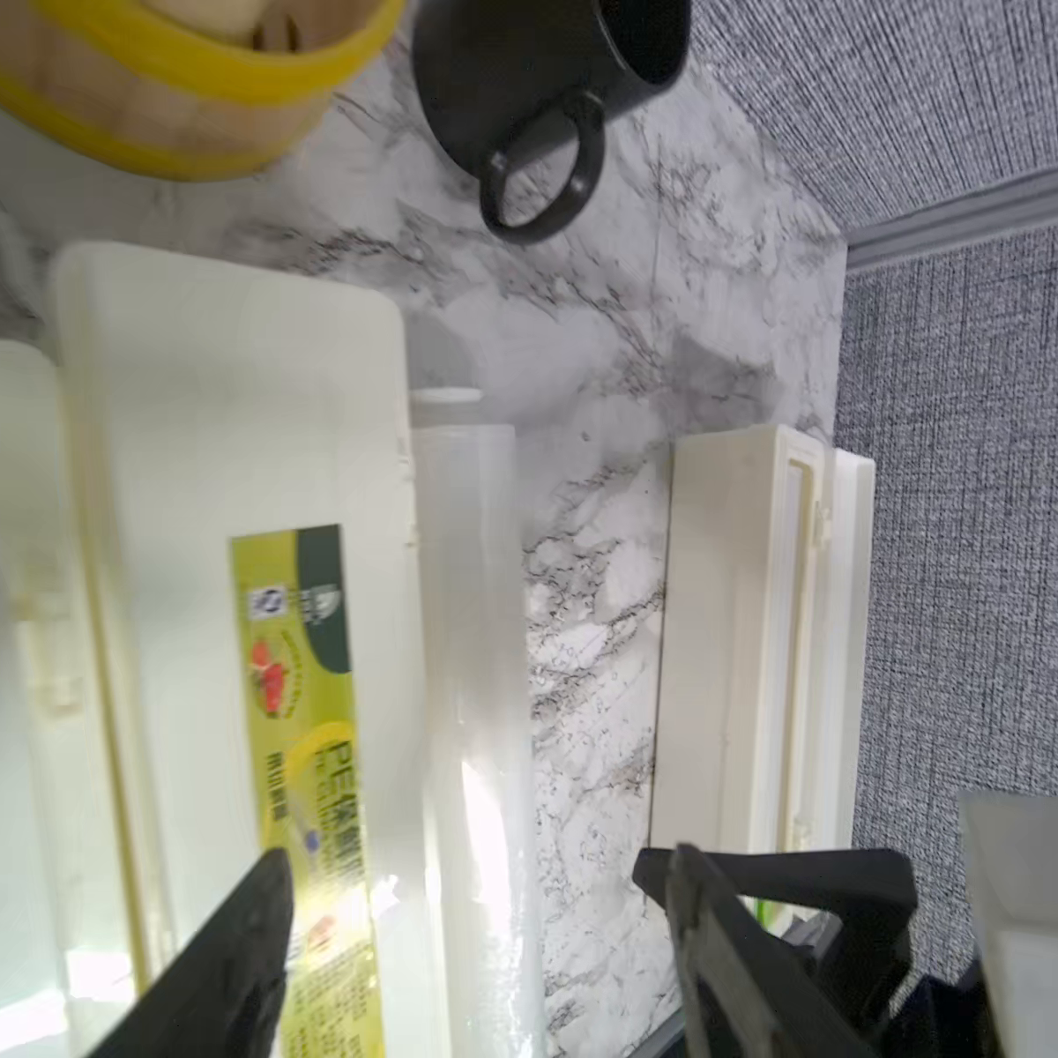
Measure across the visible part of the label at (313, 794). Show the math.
Physical size: about 2.8 cm
Edges: (256, 800), (358, 791)
Apparent size = sqrt((358 - 256)^2 + (800 - 791)^2) = 102 px
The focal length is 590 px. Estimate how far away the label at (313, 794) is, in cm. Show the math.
Distance from the camera = focal length * physical size / apparent size = 590 * 2.8 / 102 = 16.2 cm
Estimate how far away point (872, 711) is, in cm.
68.9
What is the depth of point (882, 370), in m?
0.68
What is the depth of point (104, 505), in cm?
12.2
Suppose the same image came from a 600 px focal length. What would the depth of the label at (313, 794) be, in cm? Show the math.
Distance from the camera = focal length * physical size / apparent size = 600 * 2.8 / 102 = 16.5 cm
